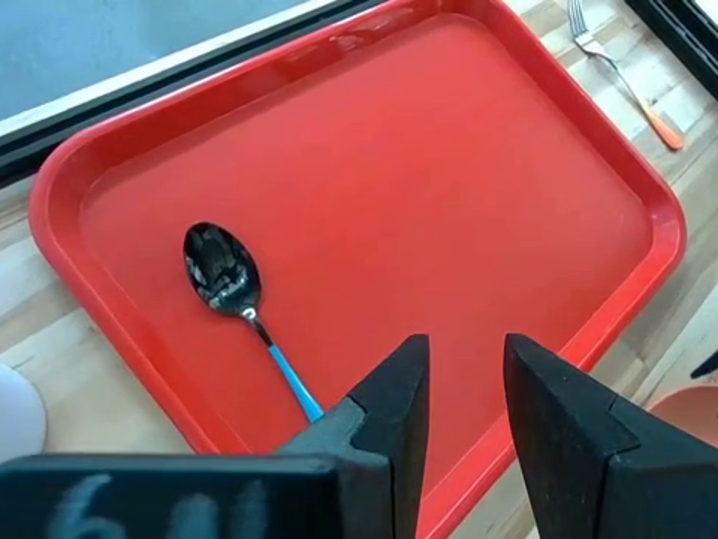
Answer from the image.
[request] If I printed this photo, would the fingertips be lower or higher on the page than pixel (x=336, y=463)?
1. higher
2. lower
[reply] 1
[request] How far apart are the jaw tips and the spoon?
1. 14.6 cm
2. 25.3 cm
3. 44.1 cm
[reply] 2
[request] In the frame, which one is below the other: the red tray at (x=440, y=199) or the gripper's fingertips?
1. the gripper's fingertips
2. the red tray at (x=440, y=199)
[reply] 1
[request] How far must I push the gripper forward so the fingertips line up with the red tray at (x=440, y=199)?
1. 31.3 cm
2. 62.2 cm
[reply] 1
